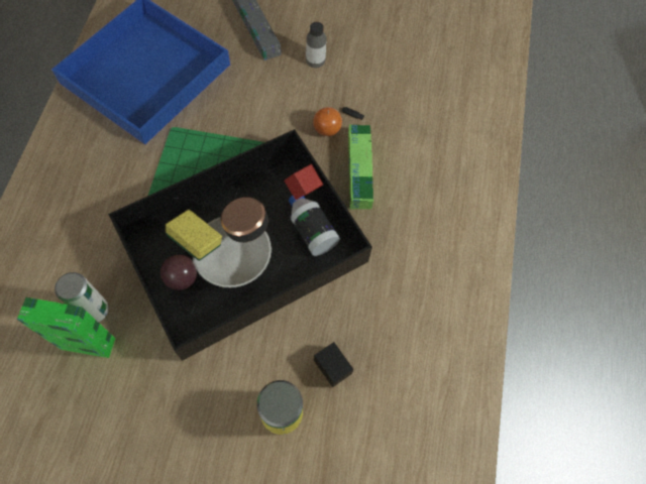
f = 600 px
**Question:** Need the farther of the bottle at <313, 226> and the can at <280, 406> from the camera.
**Answer:** bottle

**Question:** Give an estimate of the distance between the can at <280, 406> and the spot at <54, 114>. In feet, please. Leave out the unit.
**Answer:** 2.7

**Question:** Estimate the camera's range to the sponge at <194, 235>. In feet, please. Leave out the unit.
**Answer:** 3.6

**Question:** Is the distance from the camera to the spot at <54, 114> smaller than the distance from the camera to the spot at <520, 402>? Reply YES or NO.
**Answer:** YES

**Question:** Find out if the spot at <224, 386> is farther than 2 feet from the camera
Reply YES or NO.
**Answer:** YES

